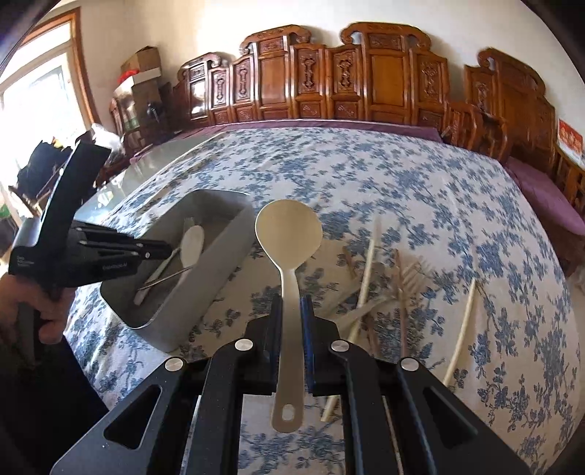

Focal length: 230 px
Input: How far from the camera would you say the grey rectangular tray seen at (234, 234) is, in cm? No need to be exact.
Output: 24 centimetres
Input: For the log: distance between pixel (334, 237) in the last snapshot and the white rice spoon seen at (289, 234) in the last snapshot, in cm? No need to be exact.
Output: 12 centimetres
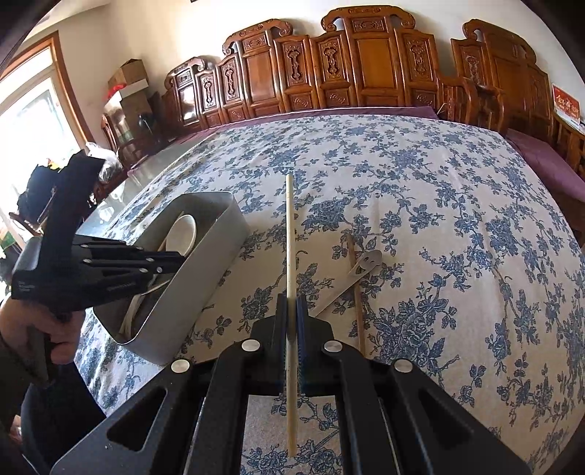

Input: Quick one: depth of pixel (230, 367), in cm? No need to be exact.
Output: 7 centimetres
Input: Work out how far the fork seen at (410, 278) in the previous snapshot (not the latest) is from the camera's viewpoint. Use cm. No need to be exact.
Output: 22 centimetres
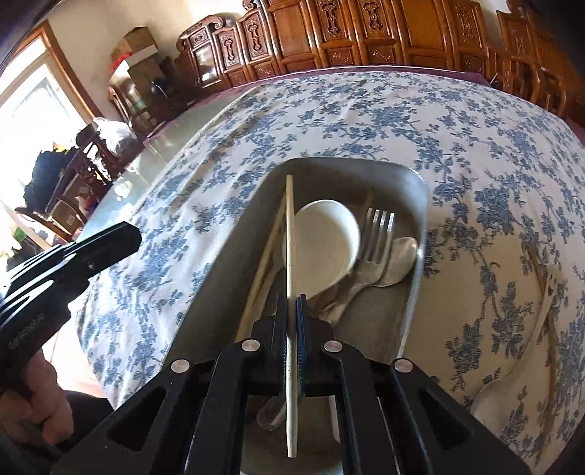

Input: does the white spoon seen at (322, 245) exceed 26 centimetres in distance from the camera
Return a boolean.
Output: false
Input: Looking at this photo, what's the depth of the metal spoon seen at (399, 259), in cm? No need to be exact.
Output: 15 centimetres
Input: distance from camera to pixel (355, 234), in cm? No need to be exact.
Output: 14 centimetres
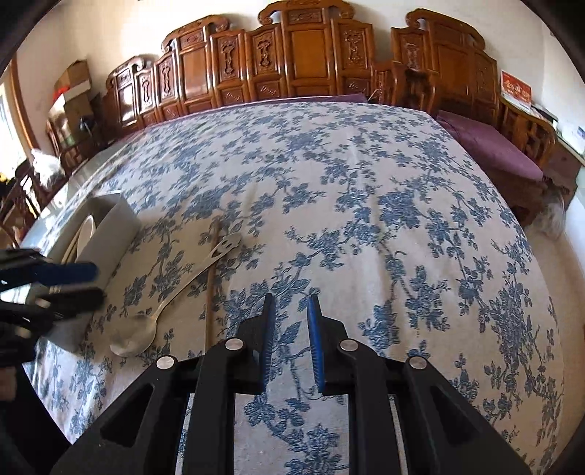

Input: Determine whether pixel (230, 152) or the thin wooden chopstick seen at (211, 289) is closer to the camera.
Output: the thin wooden chopstick seen at (211, 289)
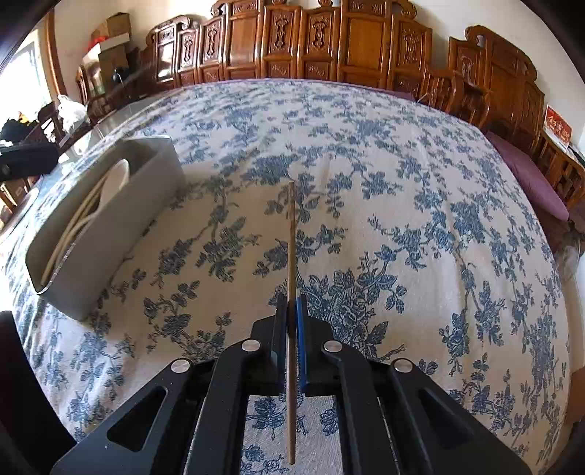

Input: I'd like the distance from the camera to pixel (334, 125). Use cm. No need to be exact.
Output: 31 centimetres
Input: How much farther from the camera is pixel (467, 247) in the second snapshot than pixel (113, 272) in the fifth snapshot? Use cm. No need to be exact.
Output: 3 centimetres
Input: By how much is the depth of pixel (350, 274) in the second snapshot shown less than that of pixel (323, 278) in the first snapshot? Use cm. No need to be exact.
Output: 3 centimetres
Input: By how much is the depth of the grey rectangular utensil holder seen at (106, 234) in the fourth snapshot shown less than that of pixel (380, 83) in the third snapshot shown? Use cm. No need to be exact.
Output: 17 centimetres
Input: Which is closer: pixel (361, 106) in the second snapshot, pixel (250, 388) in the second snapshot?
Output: pixel (250, 388) in the second snapshot
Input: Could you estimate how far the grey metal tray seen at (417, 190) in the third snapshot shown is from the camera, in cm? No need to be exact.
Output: 14 centimetres
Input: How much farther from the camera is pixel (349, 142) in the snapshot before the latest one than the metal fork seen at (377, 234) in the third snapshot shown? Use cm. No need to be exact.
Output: 17 centimetres
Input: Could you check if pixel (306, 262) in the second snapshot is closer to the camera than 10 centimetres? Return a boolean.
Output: false
